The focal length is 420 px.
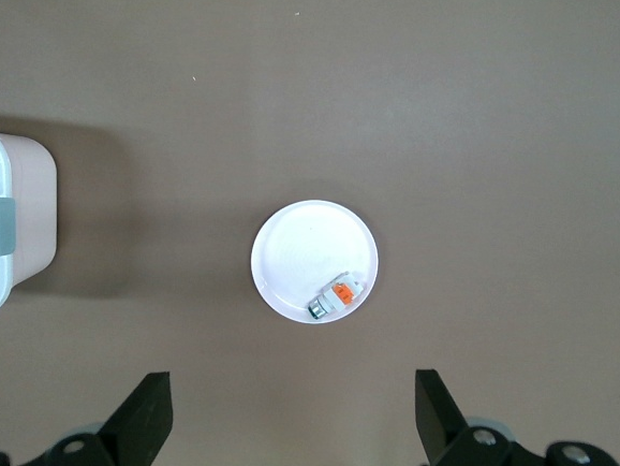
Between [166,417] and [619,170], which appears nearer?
[166,417]

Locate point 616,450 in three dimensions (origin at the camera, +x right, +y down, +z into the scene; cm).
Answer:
(50.5, 35.8, 67.1)

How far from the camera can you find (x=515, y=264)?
61.9 centimetres

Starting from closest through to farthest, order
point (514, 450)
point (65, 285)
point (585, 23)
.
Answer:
1. point (514, 450)
2. point (585, 23)
3. point (65, 285)

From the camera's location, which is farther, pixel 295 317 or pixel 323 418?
pixel 323 418

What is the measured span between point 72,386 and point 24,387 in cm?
7.6

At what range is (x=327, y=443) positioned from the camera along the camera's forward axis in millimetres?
676

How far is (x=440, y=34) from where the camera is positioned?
563 mm

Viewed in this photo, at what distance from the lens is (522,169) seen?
59.4cm

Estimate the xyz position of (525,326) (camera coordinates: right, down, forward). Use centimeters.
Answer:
(33.5, 14.6, 63.6)

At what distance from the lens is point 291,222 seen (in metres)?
0.609

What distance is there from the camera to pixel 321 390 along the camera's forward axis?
0.659 metres

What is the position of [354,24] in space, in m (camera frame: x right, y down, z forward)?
(0.061, -0.287, 0.562)

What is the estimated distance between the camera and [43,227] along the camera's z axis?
0.569 metres

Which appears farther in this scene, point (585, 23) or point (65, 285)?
point (65, 285)

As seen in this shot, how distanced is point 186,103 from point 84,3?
187mm

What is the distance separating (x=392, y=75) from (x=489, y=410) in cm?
54.3

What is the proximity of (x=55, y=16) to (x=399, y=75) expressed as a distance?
48.0cm

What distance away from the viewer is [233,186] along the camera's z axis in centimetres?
60.5

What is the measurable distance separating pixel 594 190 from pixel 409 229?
0.281m

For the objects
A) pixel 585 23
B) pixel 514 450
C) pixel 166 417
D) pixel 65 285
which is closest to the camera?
pixel 514 450

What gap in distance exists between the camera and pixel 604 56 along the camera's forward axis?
56.4 cm

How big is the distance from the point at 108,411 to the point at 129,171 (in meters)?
0.386
